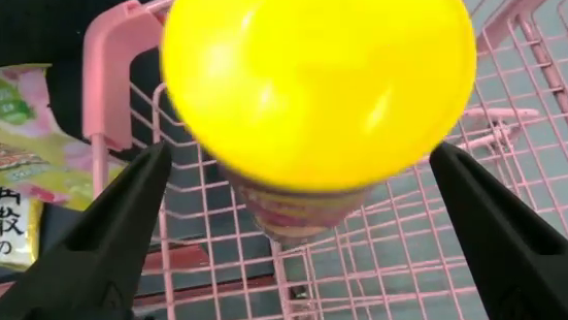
Of pixel column 2, row 258 and pixel column 185, row 278, nearest the camera position is pixel column 2, row 258.
The camera's distance to pixel column 433, row 121 comes out to 7.2cm.
The distance from the camera to pixel column 5, row 109 is 24.0cm.
The photo places pixel column 457, row 279 at a depth of 76.8cm.
The Euclidean distance from pixel column 185, row 278 to pixel column 433, row 121 measures 79.5cm.
